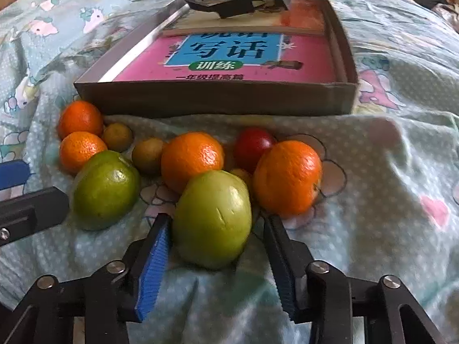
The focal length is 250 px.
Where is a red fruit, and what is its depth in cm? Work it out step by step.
Pixel: (254, 143)
Endpoints: (236, 167), (264, 129)
Size in pixels = √((264 - 236)² + (167 - 129)²) = 47 px
Actual size ≈ 2.9 cm
Depth = focal length · actual size / size in pixels = 250 · 2.9 / 47 = 15.4 cm
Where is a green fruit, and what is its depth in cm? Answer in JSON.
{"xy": [212, 223], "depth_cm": 10.4}
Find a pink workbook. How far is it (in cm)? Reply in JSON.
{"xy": [225, 59], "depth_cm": 22.7}
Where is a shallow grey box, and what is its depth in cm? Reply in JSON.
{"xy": [217, 101], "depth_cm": 15.8}
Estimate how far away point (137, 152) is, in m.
0.15
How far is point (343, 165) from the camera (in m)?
0.14
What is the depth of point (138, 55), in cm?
27.1
